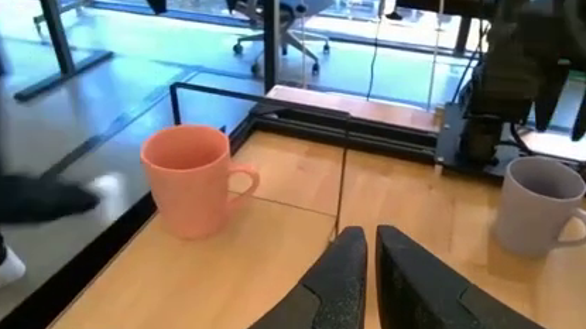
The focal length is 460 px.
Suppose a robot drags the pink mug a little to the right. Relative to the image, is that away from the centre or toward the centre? toward the centre
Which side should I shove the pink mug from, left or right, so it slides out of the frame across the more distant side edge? left
